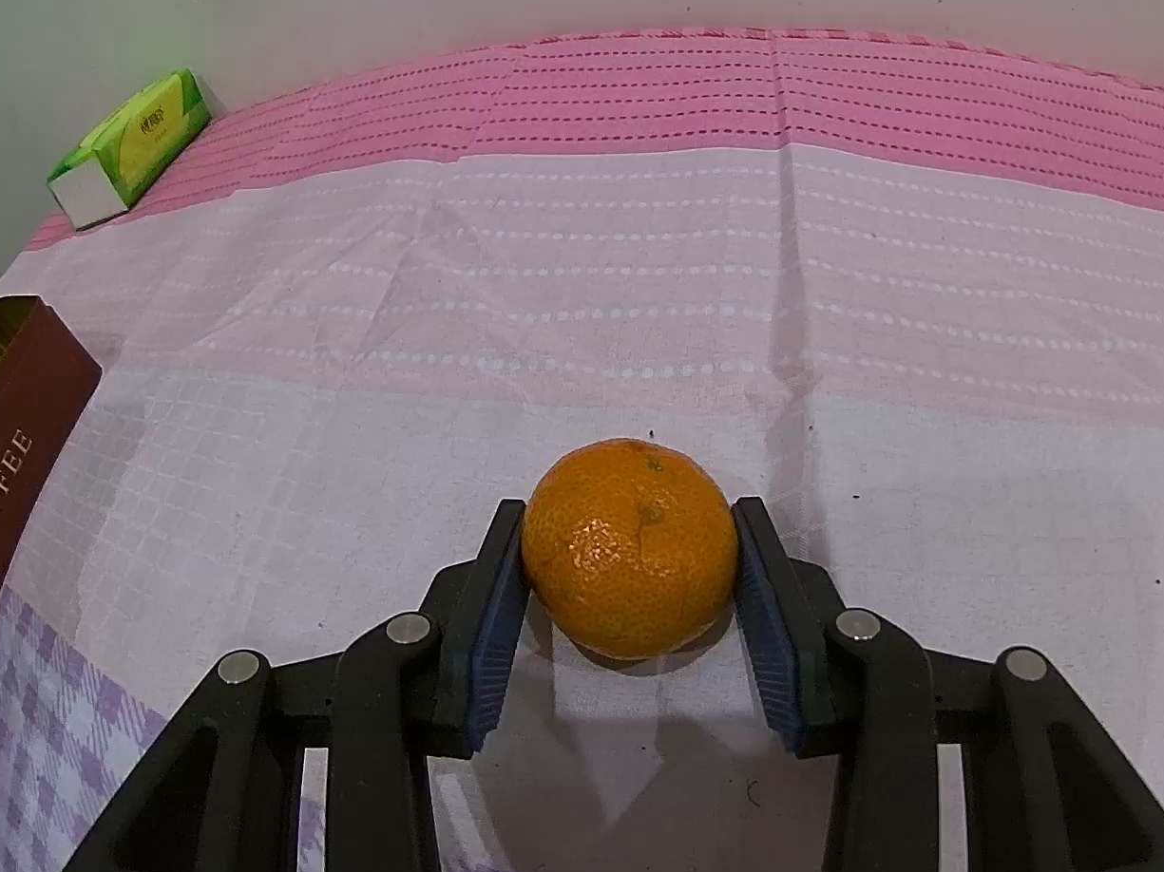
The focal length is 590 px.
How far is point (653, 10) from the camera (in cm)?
31.3
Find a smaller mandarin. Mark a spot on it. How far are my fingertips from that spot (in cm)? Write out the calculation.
Where the fingertips would meet: pixel (631, 527), depth: about 12.9 cm
Smaller mandarin: pixel (628, 535), depth: about 9.3 cm
Forward = object depth - fingertip depth = 9.3 - 12.9 = -3.6 cm
Right of the fingertips: about -0.1 cm
Down from the fingertips: about -0.9 cm
Distance = sqrt(forward^2 + right^2 + down^2) = sqrt((-3.6)^2 + (-0.1)^2 + (-0.9)^2) = 3.7 cm
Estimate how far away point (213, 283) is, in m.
0.217
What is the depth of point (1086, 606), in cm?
9.6
